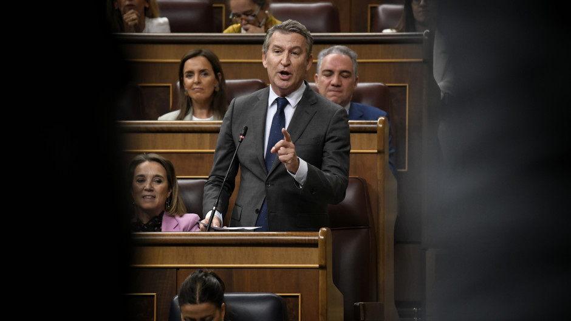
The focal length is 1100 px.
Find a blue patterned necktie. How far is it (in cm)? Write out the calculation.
Position in the image: (271, 157)
Opposite edges: (259, 231), (281, 97)
Apparent size = sqrt((281 - 259)^2 + (231 - 97)^2) = 136 px
Physical size ≈ 56.4 cm
Depth = focal length * physical size / apparent size = 1100 * 56.4 / 136 = 456.2 cm
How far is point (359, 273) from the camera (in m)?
4.899
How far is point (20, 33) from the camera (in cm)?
181.0
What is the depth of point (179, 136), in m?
5.349
